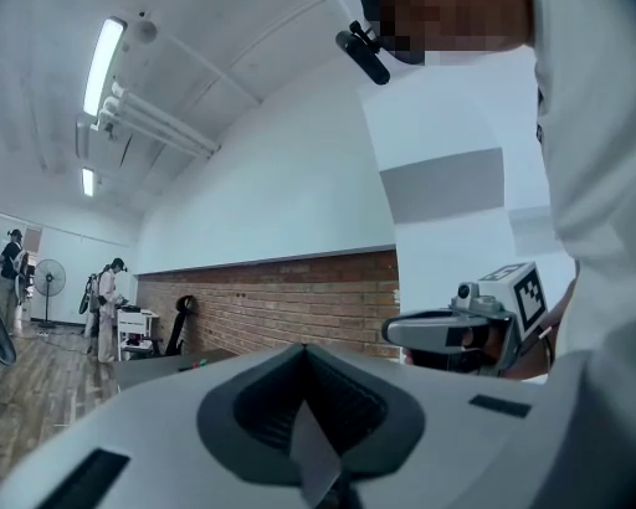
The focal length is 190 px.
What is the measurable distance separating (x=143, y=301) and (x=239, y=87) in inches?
165.59

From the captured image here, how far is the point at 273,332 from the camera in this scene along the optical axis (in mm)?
1129

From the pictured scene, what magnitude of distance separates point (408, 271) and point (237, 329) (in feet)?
4.072

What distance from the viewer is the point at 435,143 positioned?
50.1 centimetres

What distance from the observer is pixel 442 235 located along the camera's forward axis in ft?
1.985

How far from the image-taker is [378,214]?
79.1 centimetres

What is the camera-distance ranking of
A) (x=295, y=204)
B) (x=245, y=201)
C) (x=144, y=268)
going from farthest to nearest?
(x=144, y=268) > (x=245, y=201) > (x=295, y=204)

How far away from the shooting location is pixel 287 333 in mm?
1079

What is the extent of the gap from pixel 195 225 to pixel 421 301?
1993mm

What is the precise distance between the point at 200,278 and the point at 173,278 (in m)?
0.873

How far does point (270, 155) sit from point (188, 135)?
4.008 feet

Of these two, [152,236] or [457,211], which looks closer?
[457,211]

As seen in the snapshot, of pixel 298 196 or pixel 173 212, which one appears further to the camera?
pixel 173 212

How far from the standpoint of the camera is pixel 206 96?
55.40 inches

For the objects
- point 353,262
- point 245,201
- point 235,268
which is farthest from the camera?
point 235,268

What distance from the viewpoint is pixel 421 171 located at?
54.3cm

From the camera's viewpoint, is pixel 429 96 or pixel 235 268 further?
pixel 235 268

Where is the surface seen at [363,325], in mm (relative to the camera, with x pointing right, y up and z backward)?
(222, -346, -875)

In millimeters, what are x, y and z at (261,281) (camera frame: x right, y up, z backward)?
(-391, -188, -1257)

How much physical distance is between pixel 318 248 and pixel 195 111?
7.256 ft

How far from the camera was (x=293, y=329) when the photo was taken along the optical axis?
1.063 meters

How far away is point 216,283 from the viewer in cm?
152.9

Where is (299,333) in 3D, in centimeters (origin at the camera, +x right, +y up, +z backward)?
(-10.0, -45.9, -103.9)
